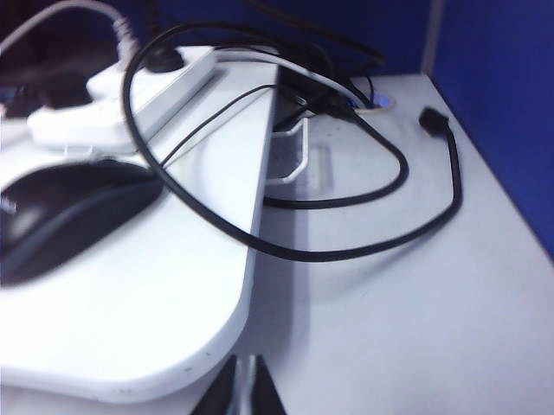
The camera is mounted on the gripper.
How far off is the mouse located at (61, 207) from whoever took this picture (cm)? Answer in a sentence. The mouse located at (61, 207) appears at a camera distance of 20.5 centimeters.
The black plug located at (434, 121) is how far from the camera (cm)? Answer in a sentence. From where the picture was taken, the black plug located at (434, 121) is about 40.6 centimeters away.
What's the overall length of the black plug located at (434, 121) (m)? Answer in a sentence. In the real world, the longest dimension of the black plug located at (434, 121) is about 0.034 meters.
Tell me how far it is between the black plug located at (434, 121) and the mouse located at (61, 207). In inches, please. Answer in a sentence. Taking depth into account, the black plug located at (434, 121) and the mouse located at (61, 207) are 13.7 inches apart.
